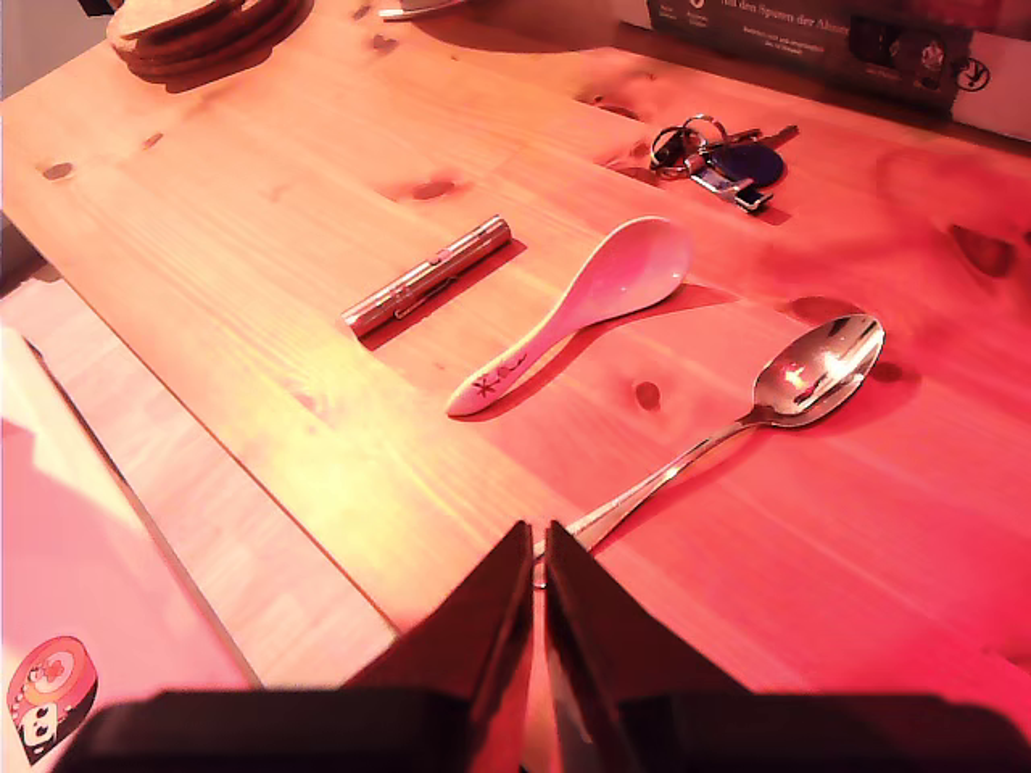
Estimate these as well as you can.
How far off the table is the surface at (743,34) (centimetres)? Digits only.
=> 1.8
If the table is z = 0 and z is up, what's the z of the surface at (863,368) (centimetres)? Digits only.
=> 1.7
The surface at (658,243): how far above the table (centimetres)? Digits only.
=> 3.0
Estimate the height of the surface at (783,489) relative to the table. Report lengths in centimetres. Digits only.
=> 0.0
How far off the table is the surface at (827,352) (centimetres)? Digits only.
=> 1.9
